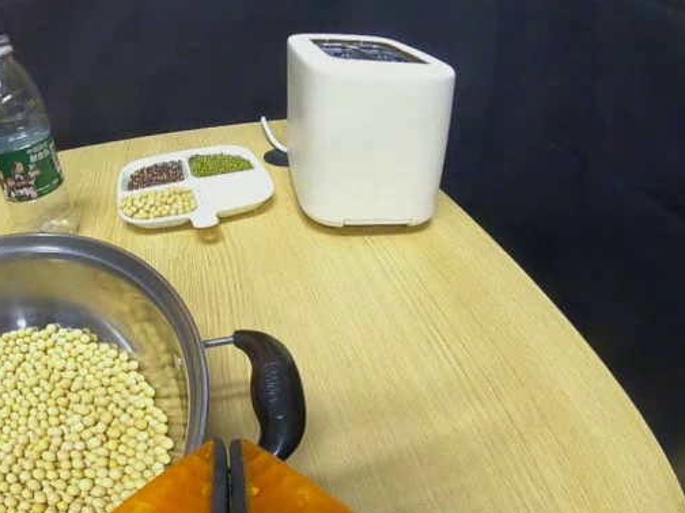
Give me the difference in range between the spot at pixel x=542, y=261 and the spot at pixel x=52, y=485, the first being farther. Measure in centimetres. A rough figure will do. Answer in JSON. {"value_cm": 60}
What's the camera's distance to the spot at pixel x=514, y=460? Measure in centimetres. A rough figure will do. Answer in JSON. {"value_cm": 21}
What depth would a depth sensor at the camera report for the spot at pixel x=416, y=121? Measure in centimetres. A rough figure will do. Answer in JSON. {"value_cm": 31}
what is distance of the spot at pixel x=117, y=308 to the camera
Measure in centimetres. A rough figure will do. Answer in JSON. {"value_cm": 23}
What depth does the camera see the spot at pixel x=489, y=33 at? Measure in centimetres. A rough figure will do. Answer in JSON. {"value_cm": 67}
